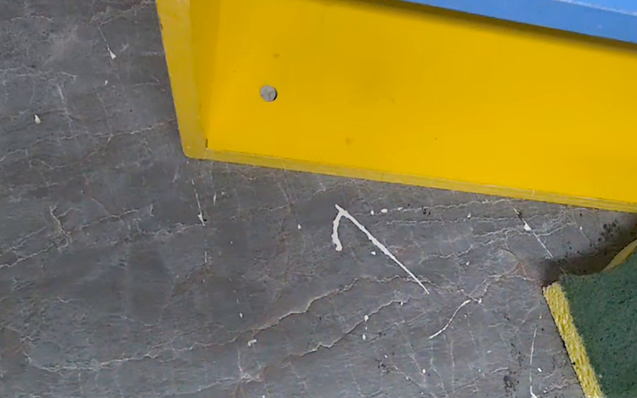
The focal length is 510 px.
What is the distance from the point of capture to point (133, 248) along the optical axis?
0.880 feet

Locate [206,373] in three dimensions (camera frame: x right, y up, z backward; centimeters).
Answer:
(-5.7, -8.3, -25.1)

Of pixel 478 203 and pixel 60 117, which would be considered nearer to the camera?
pixel 60 117

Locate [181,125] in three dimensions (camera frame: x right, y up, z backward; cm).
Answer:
(-6.7, 3.2, -26.1)

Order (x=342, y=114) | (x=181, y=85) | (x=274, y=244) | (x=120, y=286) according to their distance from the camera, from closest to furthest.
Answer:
(x=181, y=85)
(x=120, y=286)
(x=274, y=244)
(x=342, y=114)

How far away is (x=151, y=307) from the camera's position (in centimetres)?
25.9

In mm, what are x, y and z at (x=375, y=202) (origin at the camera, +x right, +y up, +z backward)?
(33, -3, -300)

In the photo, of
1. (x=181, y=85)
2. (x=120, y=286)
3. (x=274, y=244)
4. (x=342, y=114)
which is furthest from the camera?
(x=342, y=114)

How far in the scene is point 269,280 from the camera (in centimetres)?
27.3

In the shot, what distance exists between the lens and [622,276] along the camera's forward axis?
0.283 metres

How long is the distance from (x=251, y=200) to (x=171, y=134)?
0.057 metres

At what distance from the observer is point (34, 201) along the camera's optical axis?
0.269 metres

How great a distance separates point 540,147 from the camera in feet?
1.043

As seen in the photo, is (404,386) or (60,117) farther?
(60,117)

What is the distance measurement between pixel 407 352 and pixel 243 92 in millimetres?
162

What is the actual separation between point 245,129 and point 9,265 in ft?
0.448

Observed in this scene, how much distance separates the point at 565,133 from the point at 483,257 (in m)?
0.094

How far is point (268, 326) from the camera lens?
26.4cm

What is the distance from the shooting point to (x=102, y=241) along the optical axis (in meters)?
0.267

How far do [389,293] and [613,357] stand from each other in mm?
124

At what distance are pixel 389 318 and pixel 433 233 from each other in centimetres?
5.6

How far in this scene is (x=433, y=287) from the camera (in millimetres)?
287

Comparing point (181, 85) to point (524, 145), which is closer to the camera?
point (181, 85)
